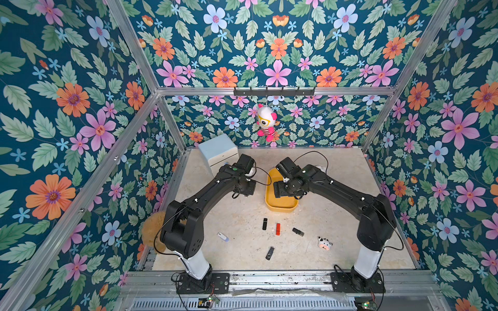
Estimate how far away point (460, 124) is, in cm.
66.3
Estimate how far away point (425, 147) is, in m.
0.811
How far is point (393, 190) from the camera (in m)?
1.003
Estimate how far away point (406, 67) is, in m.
0.872
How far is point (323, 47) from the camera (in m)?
0.811
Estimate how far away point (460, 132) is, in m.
0.662
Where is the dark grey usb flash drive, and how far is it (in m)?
(296, 231), 0.886 m
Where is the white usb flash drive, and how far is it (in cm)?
(221, 235), 87.2 cm
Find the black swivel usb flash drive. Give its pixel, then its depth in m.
(269, 255), 0.813 m
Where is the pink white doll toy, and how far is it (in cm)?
(267, 119), 99.1 cm
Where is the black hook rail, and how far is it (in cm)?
(250, 92), 93.6 cm
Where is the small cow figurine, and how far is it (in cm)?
(325, 244), 82.6 cm
